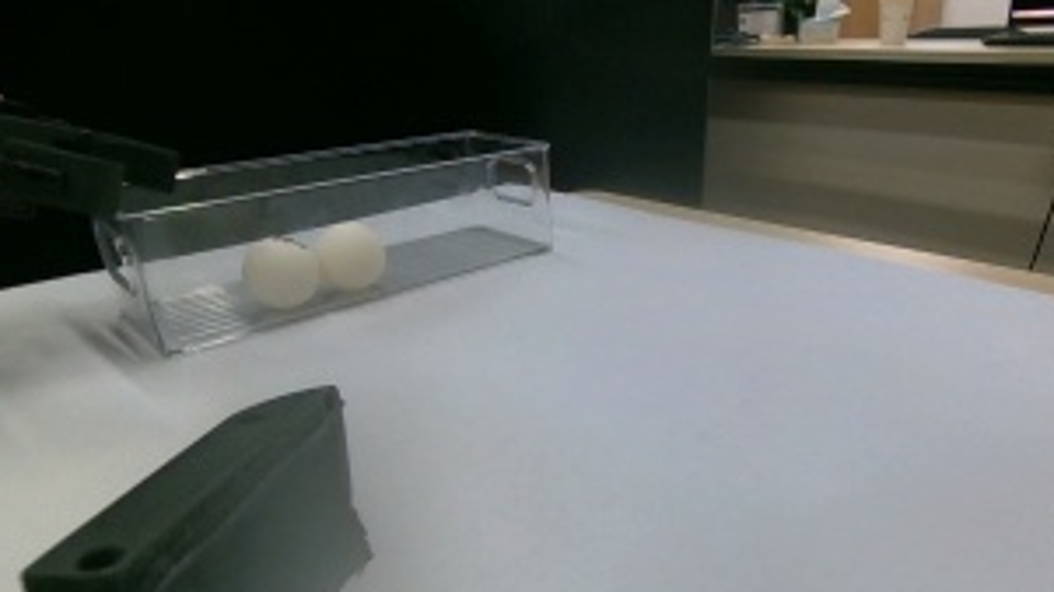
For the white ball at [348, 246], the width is 3.4 cm.
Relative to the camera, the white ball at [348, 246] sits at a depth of 41.9 cm.
